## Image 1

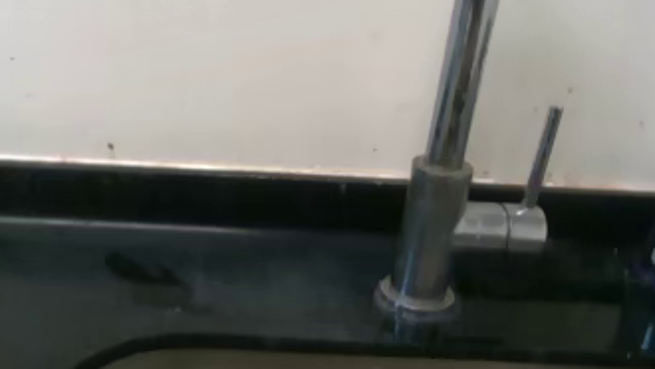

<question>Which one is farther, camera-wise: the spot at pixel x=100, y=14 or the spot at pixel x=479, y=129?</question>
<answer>spot at pixel x=479, y=129</answer>
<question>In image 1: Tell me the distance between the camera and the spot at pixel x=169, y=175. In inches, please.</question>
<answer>19.3</answer>
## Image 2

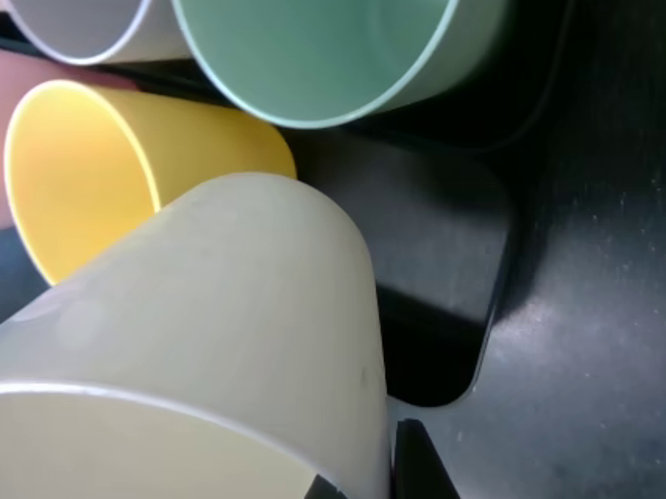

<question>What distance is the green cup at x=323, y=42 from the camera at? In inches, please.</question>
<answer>6.2</answer>
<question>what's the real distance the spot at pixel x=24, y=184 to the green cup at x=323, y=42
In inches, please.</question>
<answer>4.5</answer>
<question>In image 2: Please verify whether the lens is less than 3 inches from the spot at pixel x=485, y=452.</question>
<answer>No</answer>
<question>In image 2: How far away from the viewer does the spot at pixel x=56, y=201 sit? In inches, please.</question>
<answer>7.6</answer>
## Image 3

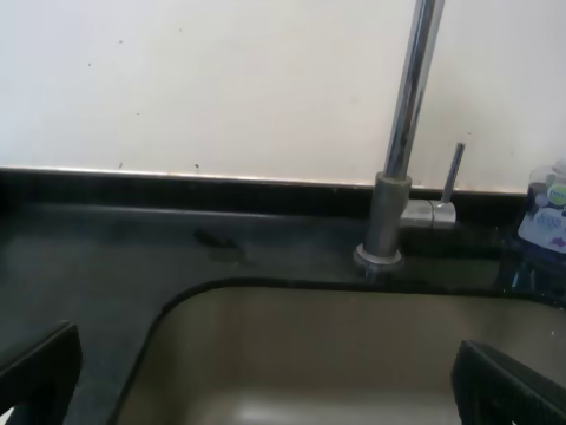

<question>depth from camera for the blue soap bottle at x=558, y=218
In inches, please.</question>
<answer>17.9</answer>
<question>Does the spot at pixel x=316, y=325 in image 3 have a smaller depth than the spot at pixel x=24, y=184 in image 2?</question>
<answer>No</answer>
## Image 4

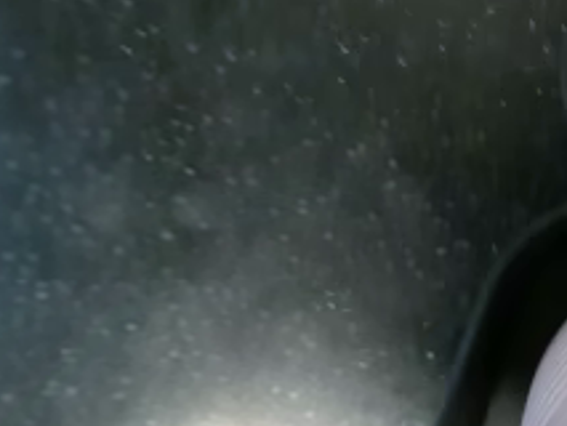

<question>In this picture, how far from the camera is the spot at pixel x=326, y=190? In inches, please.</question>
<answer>7.1</answer>
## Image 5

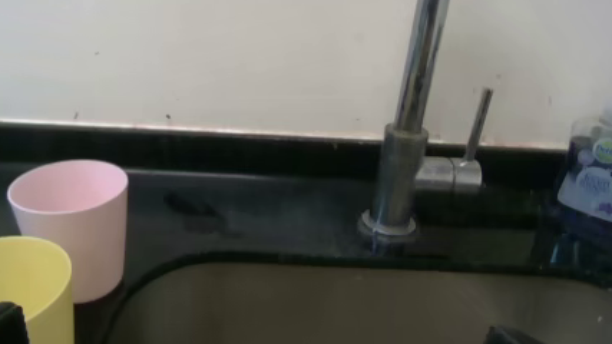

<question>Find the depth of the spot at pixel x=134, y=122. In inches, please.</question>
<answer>19.6</answer>
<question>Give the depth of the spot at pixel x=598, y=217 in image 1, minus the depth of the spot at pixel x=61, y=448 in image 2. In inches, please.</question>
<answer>17.3</answer>
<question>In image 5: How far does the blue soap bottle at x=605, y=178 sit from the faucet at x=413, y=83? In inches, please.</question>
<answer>8.9</answer>
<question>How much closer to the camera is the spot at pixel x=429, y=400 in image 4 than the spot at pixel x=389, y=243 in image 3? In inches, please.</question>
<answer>9.9</answer>
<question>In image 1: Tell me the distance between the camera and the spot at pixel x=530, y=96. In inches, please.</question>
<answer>20.7</answer>
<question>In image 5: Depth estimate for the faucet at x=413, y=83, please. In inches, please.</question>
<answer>15.5</answer>
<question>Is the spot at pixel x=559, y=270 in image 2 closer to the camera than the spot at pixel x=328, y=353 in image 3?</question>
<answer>Yes</answer>
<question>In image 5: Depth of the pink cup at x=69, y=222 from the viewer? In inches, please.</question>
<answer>10.9</answer>
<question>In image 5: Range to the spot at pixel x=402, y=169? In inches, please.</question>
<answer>16.3</answer>
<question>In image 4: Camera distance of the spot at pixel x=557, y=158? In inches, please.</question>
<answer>6.6</answer>
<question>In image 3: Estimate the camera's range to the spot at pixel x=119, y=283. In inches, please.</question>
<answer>14.6</answer>
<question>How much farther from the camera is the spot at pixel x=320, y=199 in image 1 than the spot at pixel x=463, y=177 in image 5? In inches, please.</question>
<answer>3.3</answer>
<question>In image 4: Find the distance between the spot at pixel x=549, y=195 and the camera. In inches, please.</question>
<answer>6.6</answer>
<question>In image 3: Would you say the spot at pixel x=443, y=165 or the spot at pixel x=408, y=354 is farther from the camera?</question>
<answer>spot at pixel x=443, y=165</answer>
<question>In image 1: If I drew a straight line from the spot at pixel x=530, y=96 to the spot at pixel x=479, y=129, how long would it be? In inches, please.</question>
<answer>1.7</answer>
